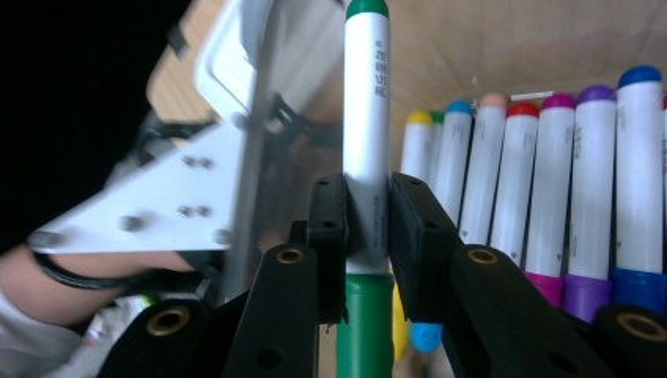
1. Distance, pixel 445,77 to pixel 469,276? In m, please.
Best guess: 0.187m.
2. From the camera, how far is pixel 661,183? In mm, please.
Its depth is about 143mm.
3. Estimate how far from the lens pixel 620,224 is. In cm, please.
Depth: 14.7cm.
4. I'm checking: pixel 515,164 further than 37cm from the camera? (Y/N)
N
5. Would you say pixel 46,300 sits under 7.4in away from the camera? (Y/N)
N
